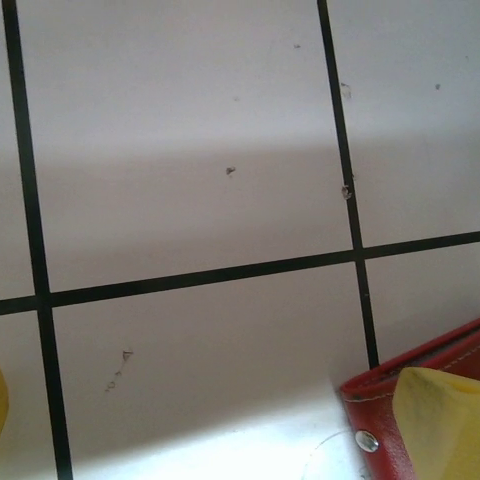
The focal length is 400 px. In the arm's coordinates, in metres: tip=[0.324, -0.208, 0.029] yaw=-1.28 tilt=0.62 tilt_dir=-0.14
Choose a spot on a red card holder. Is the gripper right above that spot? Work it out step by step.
Red card holder: pixel (478, 350)
Going straight down, the gripper lands at: (179, 367)
Gap right in the picture ≈ 0.095 m
Gap up in the picture ≈ 0.002 m
Picture right, in the arm's axes = (cos(yaw), sin(yaw)) = (cos(-1.28), sin(-1.28)) = (0.287, -0.958)
Picture up, in the arm's axes = (-sin(yaw), cos(yaw)) = (0.958, 0.287)
Move = gap right · picture right + gap up · picture up = 0.095 · (0.287, -0.958) + 0.002 · (0.958, 0.287) = (0.029, -0.090) m
Goal = tip + move = (0.324, -0.208) + (0.029, -0.090) = (0.353, -0.298) m
Length of the move = √(0.029² + (-0.090)²) = 0.095 m
Lined up (within 0.02 m)? 0.095 ≥ 0.02, so no
